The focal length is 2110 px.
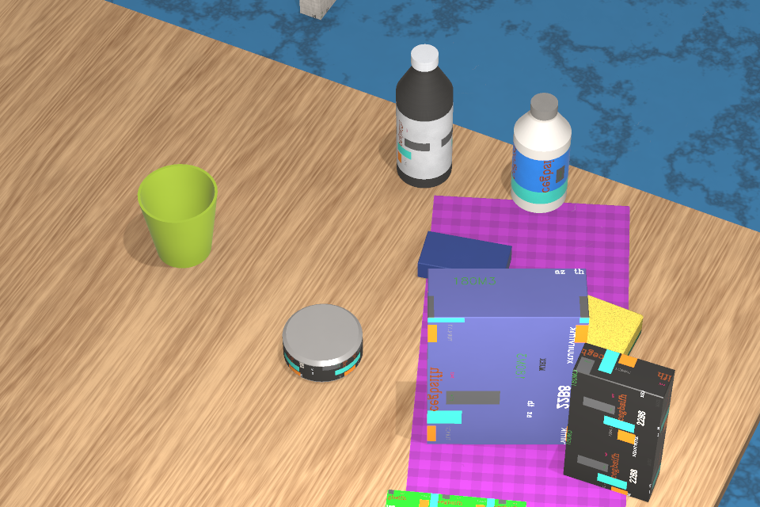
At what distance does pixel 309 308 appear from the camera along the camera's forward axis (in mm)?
2247

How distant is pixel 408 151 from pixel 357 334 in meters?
0.26

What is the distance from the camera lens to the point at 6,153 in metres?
2.45

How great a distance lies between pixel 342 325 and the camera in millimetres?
2231

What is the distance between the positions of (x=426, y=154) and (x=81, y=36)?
1.627 feet

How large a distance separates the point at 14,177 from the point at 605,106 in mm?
1582

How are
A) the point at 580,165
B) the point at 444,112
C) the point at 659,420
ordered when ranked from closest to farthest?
1. the point at 659,420
2. the point at 444,112
3. the point at 580,165

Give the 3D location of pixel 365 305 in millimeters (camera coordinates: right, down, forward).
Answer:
(-16, 56, 2294)

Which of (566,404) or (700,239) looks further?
(700,239)

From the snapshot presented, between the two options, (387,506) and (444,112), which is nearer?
(387,506)

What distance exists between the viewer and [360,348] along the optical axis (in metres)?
2.22

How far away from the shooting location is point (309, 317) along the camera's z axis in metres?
2.24

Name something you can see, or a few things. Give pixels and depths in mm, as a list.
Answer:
- box (503, 353): 2054 mm
- bottle (424, 121): 2326 mm

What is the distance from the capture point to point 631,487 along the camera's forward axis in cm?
211.1

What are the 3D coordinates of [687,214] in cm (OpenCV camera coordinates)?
(34.7, -4.4, 237.6)

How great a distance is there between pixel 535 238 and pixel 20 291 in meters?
0.57

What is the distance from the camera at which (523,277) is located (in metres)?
2.04

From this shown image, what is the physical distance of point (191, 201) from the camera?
7.684ft
